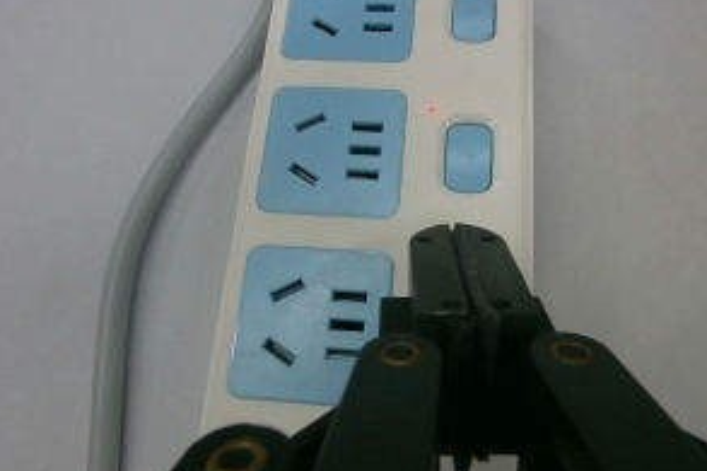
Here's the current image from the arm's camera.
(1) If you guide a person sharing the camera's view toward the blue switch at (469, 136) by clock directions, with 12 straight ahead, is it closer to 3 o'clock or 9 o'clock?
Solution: 3 o'clock.
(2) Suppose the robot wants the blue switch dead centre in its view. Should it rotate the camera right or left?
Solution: Right.
